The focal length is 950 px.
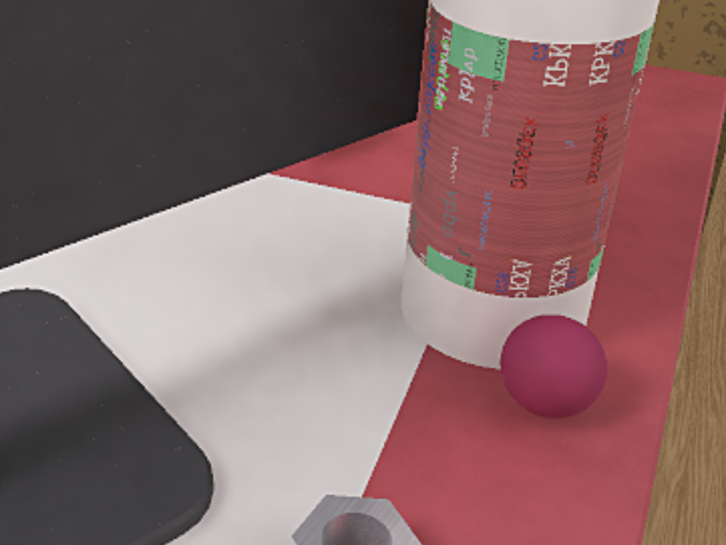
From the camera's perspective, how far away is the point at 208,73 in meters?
0.357

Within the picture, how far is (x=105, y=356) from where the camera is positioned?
0.412 meters

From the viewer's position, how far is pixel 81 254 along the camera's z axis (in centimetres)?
49.1

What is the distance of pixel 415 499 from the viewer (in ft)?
1.231

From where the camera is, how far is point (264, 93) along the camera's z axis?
38.2cm

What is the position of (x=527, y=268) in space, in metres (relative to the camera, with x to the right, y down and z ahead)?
(0.069, -0.002, 0.409)

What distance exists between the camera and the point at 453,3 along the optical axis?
363 millimetres

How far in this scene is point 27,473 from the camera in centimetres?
35.5

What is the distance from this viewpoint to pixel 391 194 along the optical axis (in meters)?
0.563

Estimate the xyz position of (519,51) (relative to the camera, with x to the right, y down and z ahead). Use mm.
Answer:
(58, -82, 355)

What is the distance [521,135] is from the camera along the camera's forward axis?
0.373 metres

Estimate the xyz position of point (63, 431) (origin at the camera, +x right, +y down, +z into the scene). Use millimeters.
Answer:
(-119, 64, 374)

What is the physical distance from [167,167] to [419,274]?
0.434 ft
